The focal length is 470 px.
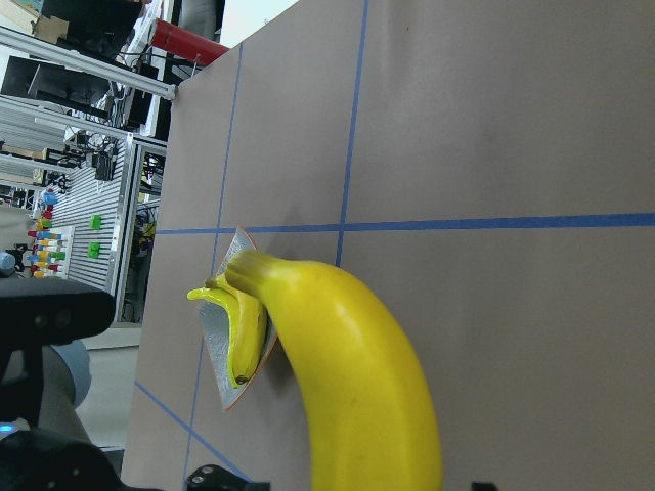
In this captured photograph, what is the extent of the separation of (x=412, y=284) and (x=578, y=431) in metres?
0.211

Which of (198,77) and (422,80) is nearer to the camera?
(422,80)

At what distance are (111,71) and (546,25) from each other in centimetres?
107.1

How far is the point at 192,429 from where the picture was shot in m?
0.919

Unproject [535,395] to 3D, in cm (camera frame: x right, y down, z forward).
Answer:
(17.5, 12.8, 39.7)

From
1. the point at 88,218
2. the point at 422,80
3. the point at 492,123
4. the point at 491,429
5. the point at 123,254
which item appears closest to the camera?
the point at 491,429

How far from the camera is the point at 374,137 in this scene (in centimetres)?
60.7

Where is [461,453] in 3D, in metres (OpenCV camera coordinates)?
(0.126, 0.199, 0.446)

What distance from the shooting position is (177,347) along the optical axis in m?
1.036

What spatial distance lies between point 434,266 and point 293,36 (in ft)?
1.704

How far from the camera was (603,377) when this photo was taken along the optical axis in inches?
14.11

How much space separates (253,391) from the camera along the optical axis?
75.7 cm

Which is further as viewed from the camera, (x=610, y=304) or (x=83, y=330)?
(x=610, y=304)

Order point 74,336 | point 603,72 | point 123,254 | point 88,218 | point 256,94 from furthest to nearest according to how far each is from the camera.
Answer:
point 88,218
point 123,254
point 256,94
point 603,72
point 74,336

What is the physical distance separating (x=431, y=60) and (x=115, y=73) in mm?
936

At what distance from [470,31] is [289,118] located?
1.167 feet

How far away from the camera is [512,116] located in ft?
1.481

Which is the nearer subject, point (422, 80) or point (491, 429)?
point (491, 429)

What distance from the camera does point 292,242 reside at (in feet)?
2.387

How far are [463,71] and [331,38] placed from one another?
284 millimetres

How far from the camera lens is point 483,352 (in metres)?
0.442

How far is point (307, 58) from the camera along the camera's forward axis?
2.505 feet

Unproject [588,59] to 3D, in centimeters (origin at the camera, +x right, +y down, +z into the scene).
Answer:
(22.2, -15.6, 40.0)
